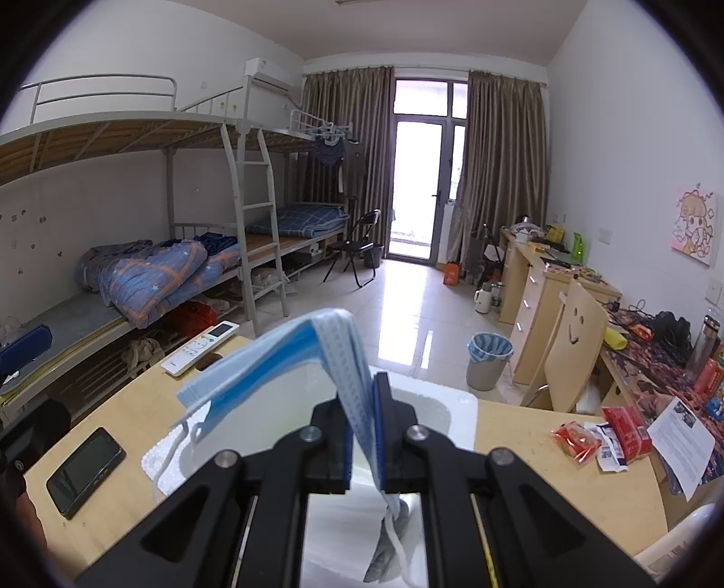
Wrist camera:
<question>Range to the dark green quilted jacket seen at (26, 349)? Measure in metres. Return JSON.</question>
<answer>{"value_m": null}</answer>
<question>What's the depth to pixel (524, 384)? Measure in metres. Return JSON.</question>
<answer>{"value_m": 1.50}</answer>
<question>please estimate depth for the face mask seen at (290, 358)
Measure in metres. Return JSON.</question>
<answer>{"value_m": 0.10}</answer>
